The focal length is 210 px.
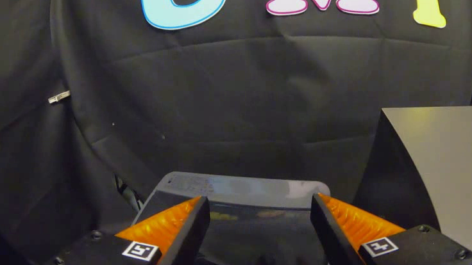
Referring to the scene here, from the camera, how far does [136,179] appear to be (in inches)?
37.72

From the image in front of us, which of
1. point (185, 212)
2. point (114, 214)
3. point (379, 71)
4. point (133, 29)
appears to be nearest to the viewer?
point (185, 212)

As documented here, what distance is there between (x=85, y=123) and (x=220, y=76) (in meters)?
0.67

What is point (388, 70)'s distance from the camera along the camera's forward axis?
498mm

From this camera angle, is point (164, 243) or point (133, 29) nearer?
point (164, 243)

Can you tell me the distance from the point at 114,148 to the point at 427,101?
1.31 meters

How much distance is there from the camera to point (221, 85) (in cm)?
63.0

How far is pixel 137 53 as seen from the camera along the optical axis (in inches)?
23.90

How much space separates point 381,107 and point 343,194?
479mm

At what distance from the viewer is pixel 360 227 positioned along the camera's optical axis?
8.9cm

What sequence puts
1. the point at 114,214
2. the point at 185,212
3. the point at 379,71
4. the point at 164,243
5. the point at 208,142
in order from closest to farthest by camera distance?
the point at 164,243 < the point at 185,212 < the point at 379,71 < the point at 208,142 < the point at 114,214

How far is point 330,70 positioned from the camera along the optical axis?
54.3 cm

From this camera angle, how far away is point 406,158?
0.13 m

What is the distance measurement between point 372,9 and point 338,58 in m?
0.22

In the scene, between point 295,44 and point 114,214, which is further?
point 114,214

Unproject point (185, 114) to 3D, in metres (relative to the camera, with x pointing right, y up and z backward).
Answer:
(-0.174, 0.069, -0.706)

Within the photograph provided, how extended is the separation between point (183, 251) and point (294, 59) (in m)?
0.58

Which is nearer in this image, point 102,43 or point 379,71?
point 379,71

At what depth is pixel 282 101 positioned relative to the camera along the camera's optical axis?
624 millimetres

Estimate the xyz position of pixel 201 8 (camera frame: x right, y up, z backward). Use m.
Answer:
(-0.111, 0.408, -0.502)

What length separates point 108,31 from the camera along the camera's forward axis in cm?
56.6

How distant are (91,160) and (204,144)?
606 millimetres

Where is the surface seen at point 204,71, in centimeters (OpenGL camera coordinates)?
(-9.9, 21.0, -61.4)
